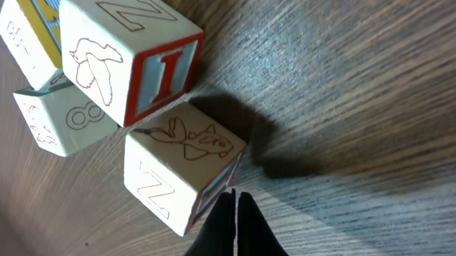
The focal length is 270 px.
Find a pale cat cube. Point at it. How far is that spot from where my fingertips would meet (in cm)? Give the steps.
Where the fingertips would meet: at (235, 204), depth ≈ 9.5 cm
Pale cat cube: at (184, 153), depth ≈ 8.5 cm
Ahead = object depth - fingertip depth = 8.5 - 9.5 = -1.0 cm
Right of the fingertips ≈ -1.6 cm
Down from the fingertips ≈ -2.0 cm
Straight-line distance = √(ahead² + right² + down²) = √((-1.0)² + (-1.6)² + (-2.0)²) = 2.7 cm
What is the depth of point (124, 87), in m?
0.074
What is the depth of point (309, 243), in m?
0.103
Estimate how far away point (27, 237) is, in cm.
50.8
